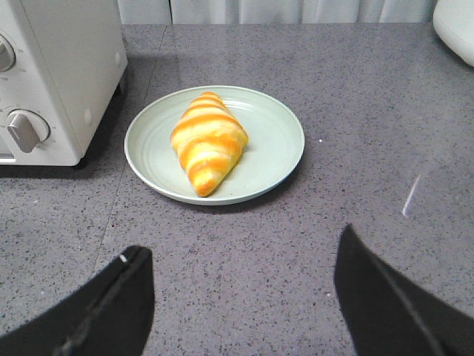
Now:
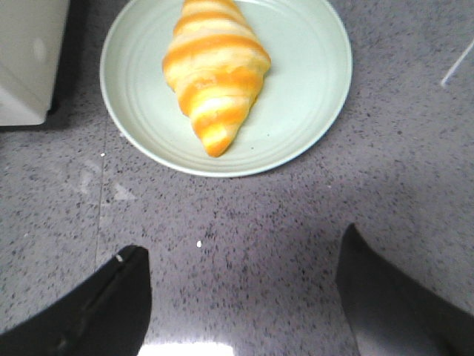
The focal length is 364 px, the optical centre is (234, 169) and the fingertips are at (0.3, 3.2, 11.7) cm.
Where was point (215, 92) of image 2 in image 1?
[206, 148]
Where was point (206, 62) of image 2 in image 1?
[202, 129]
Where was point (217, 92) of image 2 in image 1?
[208, 148]
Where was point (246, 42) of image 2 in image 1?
[231, 120]
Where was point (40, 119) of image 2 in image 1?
[76, 161]
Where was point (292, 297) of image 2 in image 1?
[257, 299]
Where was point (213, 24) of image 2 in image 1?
[209, 109]
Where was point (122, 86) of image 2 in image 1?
[139, 151]
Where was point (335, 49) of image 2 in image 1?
[293, 136]
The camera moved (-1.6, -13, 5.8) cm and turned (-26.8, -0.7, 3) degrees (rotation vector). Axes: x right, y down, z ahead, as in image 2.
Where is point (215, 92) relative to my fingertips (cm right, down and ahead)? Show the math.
Match in image 1: (206, 148)
Lens distortion: small
Without the rotation = (206, 148) rotated by (26.8, 0.7, -3) degrees = (200, -40)
Parallax in y = -40 - 92 = -132 px
Pixels from centre = -40 - 169 = -209 px
Depth = (focal length · move down - pixels from centre · move ahead) / parallax = (364 · (-13) - (-209) · 5.8) / (-132) = (-4732 - (-1212.2)) / (-132) = -3519.8 / (-132) = 26.7 cm
Right of the camera = (x - centre x) · depth / focal length = (215 - 234) · 26.7 / 364 = -1.4 cm
Down from the camera = (y - centre y) · depth / focal length = (92 - 169) · 26.7 / 364 = -5.6 cm
Offset = (right, down, depth) - fingertips = (-1.4, -5.6, 26.7) - (0.3, 3.2, 11.7) = (-1.7, -8.8, 15.0) cm
Between the fingers? no
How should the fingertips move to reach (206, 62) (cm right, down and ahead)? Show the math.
Match in image 1: (202, 129)
Lens distortion: small
Without the rotation = (202, 129) rotated by (26.8, 0.7, -3) degrees = (194, -66)
Parallax in y = -66 - 62 = -128 px
Pixels from centre = -66 - 169 = -235 px
Depth = (focal length · move down - pixels from centre · move ahead) / parallax = (364 · (-13) - (-235) · 5.8) / (-128) = (-4732 - (-1363)) / (-128) = -3369 / (-128) = 26.3 cm
Right of the camera = (x - centre x) · depth / focal length = (206 - 234) · 26.3 / 364 = -2.0 cm
Down from the camera = (y - centre y) · depth / focal length = (62 - 169) · 26.3 / 364 = -7.7 cm
Offset = (right, down, depth) - fingertips = (-2.0, -7.7, 26.3) - (0.3, 3.2, 11.7) = (-2.3, -10.9, 14.6) cm
Between the fingers? no
